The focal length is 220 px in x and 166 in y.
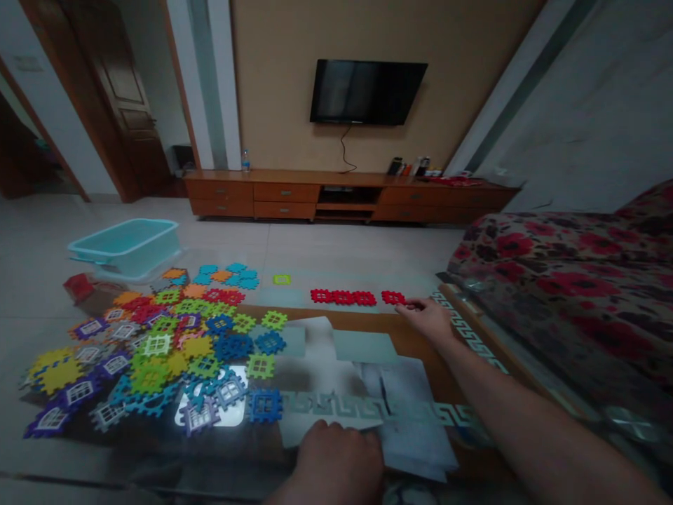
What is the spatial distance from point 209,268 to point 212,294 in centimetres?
14.6

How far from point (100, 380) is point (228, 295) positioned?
0.29 metres

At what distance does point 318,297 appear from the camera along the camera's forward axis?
1.854 feet

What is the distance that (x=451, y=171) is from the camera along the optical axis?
2184 millimetres

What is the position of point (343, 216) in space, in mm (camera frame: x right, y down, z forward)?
(39, -419, 2000)

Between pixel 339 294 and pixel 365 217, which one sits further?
pixel 365 217

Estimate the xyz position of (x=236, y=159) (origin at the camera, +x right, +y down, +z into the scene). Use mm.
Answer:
(-834, -1041, 1678)

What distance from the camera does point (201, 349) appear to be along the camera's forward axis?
36.0 cm

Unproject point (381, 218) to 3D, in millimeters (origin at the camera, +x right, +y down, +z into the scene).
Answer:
(363, -392, 2050)

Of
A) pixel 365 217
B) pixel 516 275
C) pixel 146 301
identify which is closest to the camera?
pixel 146 301

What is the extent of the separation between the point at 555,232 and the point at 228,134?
6.608 ft

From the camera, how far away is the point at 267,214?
1749 millimetres

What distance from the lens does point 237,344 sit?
395mm

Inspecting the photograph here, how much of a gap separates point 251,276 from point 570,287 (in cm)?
103.0

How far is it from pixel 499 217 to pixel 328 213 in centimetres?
111.8

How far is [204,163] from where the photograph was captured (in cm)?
164.5

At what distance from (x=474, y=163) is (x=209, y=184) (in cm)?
216.2

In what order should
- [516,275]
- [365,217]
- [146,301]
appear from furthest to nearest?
[365,217] → [516,275] → [146,301]

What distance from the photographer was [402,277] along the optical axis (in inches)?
67.01

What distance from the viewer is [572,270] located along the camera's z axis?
981mm

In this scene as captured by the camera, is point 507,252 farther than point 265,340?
Yes

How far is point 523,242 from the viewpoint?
1050 mm
